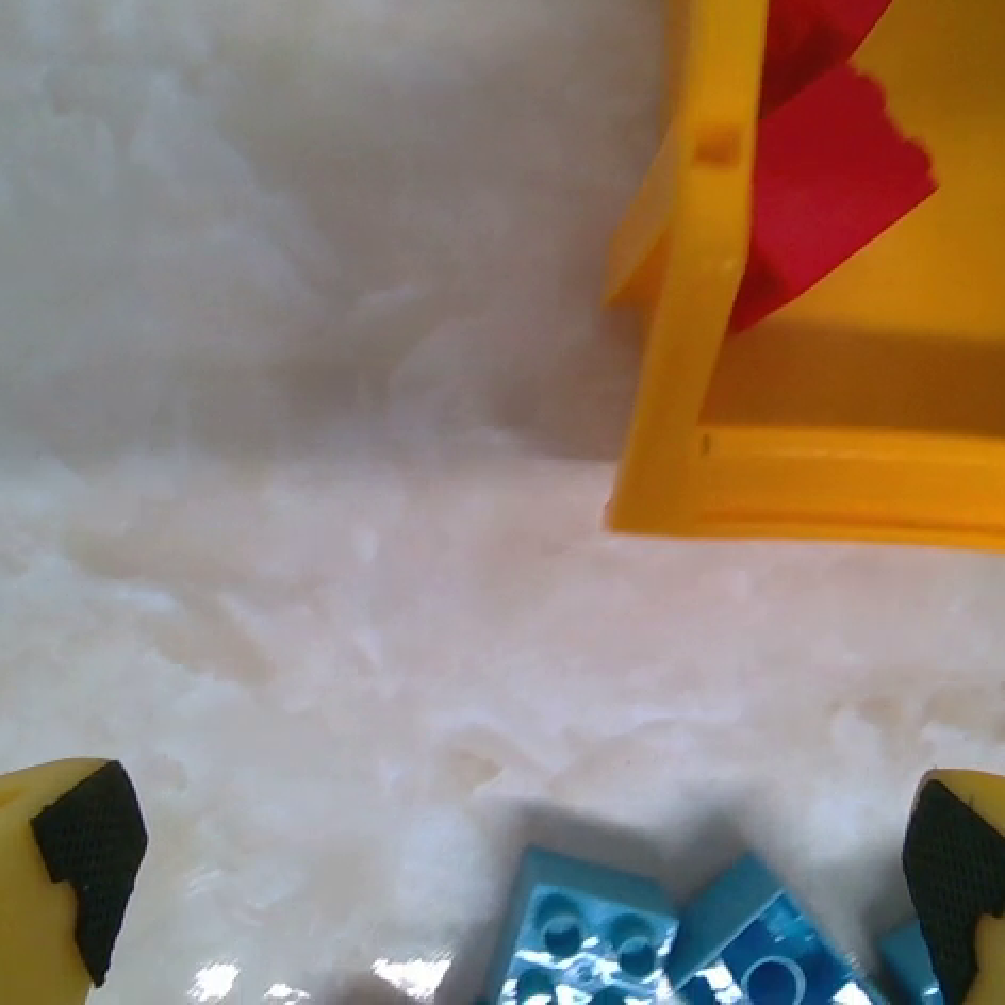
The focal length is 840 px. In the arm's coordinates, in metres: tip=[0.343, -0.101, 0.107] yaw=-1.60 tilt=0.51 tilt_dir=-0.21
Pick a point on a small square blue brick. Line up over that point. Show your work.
Small square blue brick: at (586, 935)
Where the gripper would land: (475, 672)
Offset right in the image: about 0.021 m
Offset up in the image: about -0.050 m
Image right, in the arm's axes = (cos(yaw), sin(yaw)) = (cos(-1.60), sin(-1.60)) = (-0.029, -1.000)
Image up, in the arm's axes = (-sin(yaw), cos(yaw)) = (1.000, -0.029)
Move = offset right * image right + offset up * image up = 0.021 * (-0.029, -1.000) + (-0.050) * (1.000, -0.029) = (-0.051, -0.020) m
Goal = tip + move = (0.343, -0.101) + (-0.051, -0.020) = (0.292, -0.121) m
Distance to move = sqrt((-0.051)^2 + (-0.020)^2) = 0.055 m
Lined up to begin with (within 0.02 m)? 0.055 >= 0.02, so no
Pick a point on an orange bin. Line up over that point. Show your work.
Orange bin: at (989, 386)
Where the gripper would land: (475, 672)
Offset right in the image: about 0.119 m
Offset up in the image: about 0.068 m
Image right, in the arm's axes = (cos(yaw), sin(yaw)) = (cos(-1.60), sin(-1.60)) = (-0.029, -1.000)
Image up, in the arm's axes = (-sin(yaw), cos(yaw)) = (1.000, -0.029)
Move = offset right * image right + offset up * image up = 0.119 * (-0.029, -1.000) + 0.068 * (1.000, -0.029) = (0.065, -0.121) m
Goal = tip + move = (0.343, -0.101) + (0.065, -0.121) = (0.408, -0.222) m
Distance to move = sqrt(0.065^2 + (-0.121)^2) = 0.137 m
Lined up to begin with (within 0.02 m)? 0.137 >= 0.02, so no
